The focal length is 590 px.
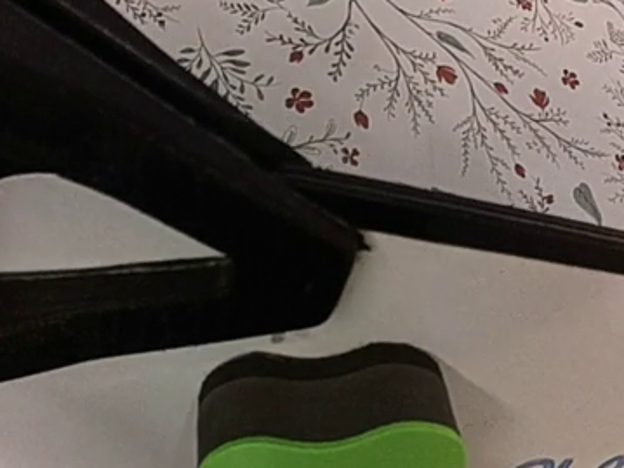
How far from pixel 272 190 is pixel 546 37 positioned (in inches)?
16.42

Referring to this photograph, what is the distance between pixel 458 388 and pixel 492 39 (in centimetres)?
36.3

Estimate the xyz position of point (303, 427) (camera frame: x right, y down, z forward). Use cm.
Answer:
(-0.1, 2.6, 7.6)

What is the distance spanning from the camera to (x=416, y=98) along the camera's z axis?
1.204 feet

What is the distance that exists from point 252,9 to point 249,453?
1.098 feet

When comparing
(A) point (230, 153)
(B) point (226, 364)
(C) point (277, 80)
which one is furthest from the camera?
(C) point (277, 80)

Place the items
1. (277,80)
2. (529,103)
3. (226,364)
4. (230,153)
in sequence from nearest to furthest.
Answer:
(230,153) < (226,364) < (277,80) < (529,103)

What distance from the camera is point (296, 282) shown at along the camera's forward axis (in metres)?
0.076

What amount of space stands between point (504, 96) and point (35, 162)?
37.6 centimetres

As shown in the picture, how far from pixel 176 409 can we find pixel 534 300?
6.1cm

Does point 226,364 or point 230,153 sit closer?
point 230,153

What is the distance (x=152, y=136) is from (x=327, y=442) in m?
0.044

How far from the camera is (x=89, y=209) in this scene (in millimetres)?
75

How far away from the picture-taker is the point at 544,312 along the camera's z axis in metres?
0.088

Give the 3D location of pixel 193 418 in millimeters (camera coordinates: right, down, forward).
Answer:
(-20, 32, 97)

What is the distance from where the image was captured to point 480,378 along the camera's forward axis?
0.308ft

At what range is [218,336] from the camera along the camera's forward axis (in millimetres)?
79

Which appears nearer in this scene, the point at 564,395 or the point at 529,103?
the point at 564,395

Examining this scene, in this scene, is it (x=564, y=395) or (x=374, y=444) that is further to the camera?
(x=564, y=395)

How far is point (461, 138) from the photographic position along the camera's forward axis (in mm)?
366

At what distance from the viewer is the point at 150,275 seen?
0.078 metres

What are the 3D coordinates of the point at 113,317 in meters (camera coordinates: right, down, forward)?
(-0.026, 0.011, 0.074)

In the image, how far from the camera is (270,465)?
0.075 m
